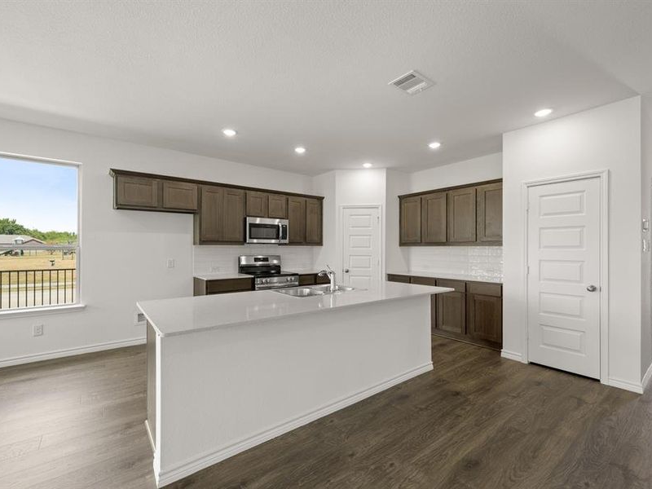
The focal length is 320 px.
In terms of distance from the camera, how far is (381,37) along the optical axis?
212 centimetres

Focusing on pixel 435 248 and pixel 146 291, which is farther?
pixel 435 248

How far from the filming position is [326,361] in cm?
262

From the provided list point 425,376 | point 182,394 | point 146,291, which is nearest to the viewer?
point 182,394

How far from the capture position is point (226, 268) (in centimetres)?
515

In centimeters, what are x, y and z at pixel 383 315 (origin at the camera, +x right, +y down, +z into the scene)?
(55, 69, 307)

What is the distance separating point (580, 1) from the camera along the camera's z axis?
186cm

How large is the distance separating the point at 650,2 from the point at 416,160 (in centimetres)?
334

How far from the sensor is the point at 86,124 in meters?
3.57

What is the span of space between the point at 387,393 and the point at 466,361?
4.43 feet

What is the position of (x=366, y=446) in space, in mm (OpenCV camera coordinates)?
(272, 1379, 2180)

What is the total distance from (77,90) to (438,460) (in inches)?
161

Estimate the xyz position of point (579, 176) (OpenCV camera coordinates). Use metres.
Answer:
(2.56, -0.69, 3.28)

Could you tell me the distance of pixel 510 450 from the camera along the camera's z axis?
2.15 meters

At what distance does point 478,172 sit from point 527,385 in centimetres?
317

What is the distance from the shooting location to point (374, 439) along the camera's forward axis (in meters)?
2.25

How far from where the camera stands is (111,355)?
3.80m

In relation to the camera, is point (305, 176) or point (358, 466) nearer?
point (358, 466)

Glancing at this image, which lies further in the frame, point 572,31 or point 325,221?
point 325,221

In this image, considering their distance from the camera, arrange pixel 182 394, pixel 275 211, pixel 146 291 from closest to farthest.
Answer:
pixel 182 394
pixel 146 291
pixel 275 211

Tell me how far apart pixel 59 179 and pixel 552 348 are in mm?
6085

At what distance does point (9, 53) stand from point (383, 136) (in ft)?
11.5

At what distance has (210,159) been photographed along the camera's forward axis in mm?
5004
